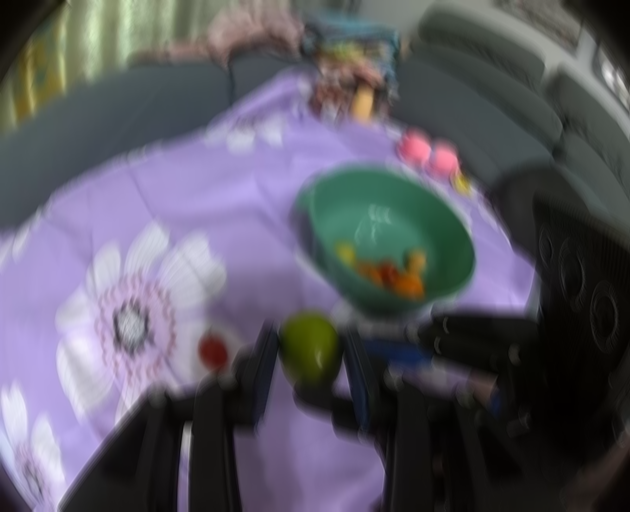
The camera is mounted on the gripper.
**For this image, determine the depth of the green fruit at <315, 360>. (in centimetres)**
10.6 cm.

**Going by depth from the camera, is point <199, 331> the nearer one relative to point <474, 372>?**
No.

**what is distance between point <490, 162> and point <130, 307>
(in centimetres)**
87.0 cm.

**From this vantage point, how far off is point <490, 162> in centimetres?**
53.7 cm.

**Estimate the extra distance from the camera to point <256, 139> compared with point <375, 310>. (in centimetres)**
19.1 cm.

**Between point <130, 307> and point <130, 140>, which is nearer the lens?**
Point <130, 307>.

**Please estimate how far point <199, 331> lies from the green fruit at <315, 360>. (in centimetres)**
15.0 cm.

